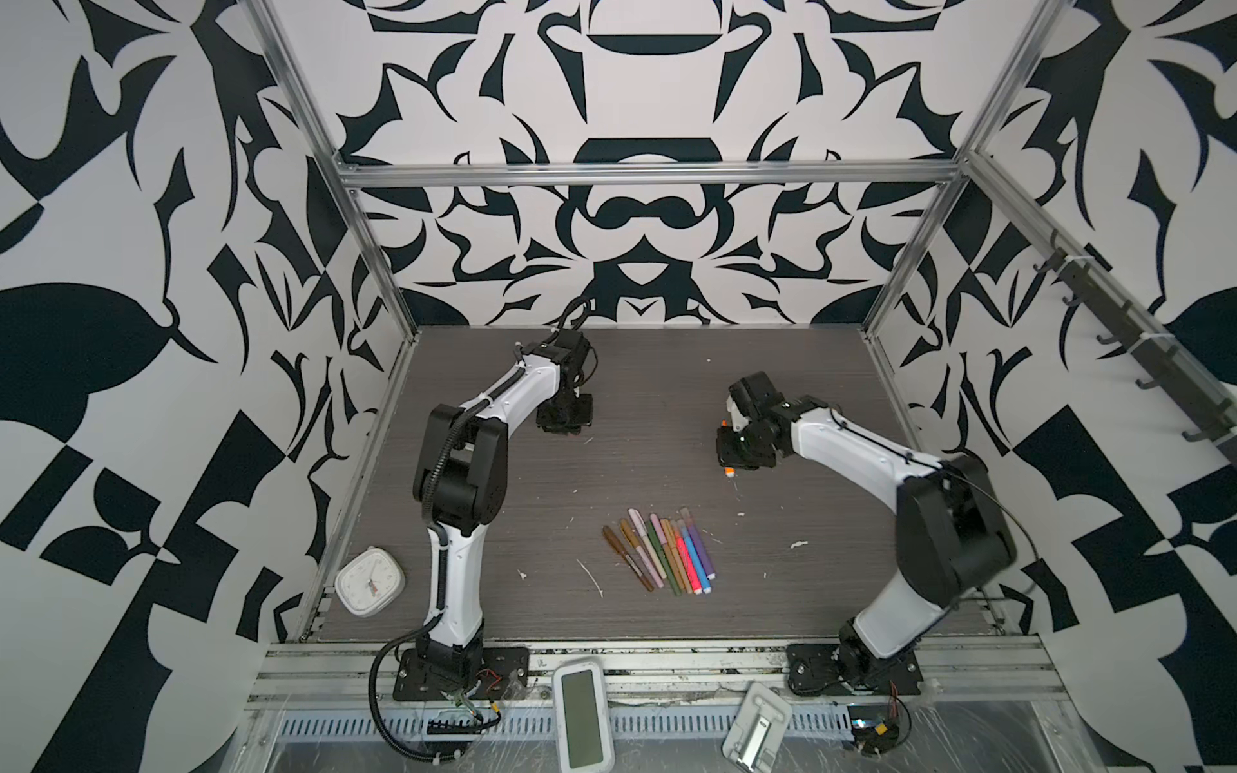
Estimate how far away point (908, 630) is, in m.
0.57
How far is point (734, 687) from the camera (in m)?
0.74
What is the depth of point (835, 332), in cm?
124.9
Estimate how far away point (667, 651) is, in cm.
78.4
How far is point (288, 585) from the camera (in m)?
0.40
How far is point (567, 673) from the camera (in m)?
0.71
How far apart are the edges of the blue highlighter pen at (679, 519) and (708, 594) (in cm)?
13.2
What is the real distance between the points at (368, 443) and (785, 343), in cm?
102.9
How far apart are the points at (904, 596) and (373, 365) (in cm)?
109.5
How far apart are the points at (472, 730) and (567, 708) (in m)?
0.17
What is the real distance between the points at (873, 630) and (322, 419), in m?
0.98
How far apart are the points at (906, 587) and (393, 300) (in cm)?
114.1
